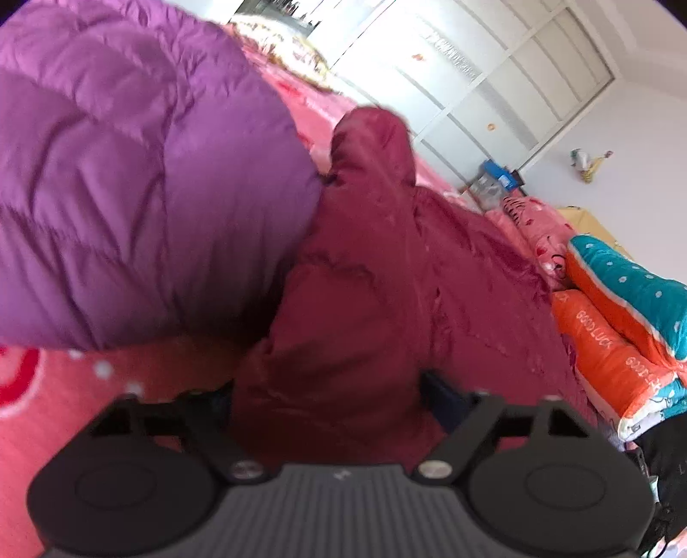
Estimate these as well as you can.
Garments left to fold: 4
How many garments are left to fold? 4 garments
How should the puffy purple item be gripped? Gently pinch a fold of fabric
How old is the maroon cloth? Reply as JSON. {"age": null, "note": "can't tell from a photo"}
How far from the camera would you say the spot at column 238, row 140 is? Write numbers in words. Five inches.
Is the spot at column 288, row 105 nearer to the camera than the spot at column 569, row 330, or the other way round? The spot at column 288, row 105.
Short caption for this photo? Gripper over clothes on a bed
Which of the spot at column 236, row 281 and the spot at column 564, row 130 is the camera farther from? The spot at column 564, row 130.
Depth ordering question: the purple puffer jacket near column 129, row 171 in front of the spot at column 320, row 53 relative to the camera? Yes.
